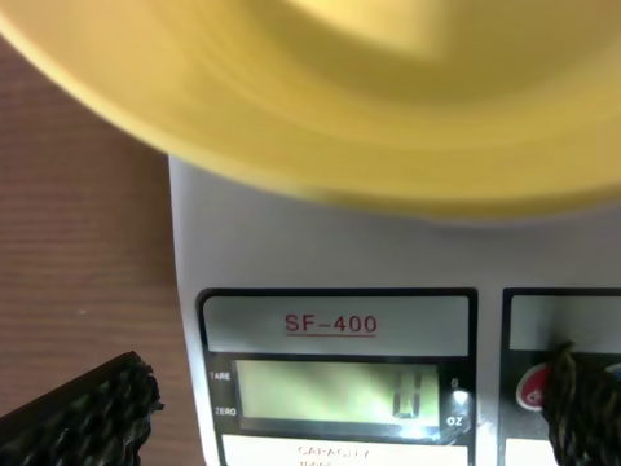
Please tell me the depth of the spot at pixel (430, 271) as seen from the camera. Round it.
0.09 m
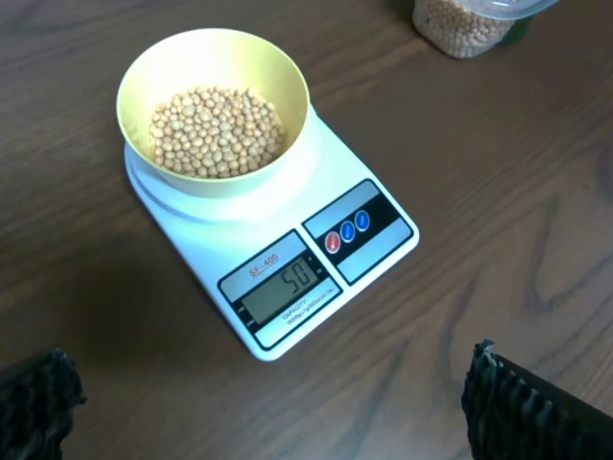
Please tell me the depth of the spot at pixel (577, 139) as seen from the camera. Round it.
0.40 m
